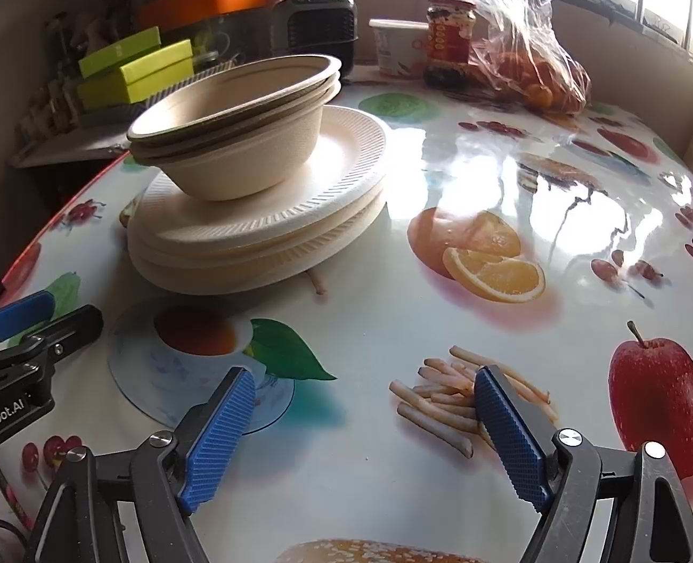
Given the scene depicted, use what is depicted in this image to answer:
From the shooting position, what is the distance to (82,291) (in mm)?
165

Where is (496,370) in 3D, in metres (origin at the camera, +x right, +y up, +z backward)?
(0.053, -0.031, -0.104)

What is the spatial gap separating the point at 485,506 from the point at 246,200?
0.185 m

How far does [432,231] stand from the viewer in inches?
6.96

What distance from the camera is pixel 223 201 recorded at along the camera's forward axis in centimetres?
17.8

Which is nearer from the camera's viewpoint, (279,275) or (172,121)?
(279,275)

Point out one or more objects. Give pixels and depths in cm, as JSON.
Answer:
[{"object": "fruit-print table", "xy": [549, 176], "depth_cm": 22.0}, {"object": "jar", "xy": [449, 41], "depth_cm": 32.3}]

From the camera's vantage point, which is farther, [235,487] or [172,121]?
[172,121]

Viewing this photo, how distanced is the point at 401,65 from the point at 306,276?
41.2cm

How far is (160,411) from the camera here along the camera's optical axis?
0.114 meters

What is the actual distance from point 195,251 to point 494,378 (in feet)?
0.443

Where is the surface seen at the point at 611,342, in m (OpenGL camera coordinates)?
(0.130, -0.030, -0.121)

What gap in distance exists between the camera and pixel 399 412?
11.3 centimetres

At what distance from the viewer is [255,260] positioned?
14.0 centimetres

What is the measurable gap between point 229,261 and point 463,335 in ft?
0.350

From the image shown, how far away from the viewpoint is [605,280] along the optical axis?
0.146m

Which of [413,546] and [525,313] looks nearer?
[413,546]

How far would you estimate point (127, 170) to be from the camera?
0.270m
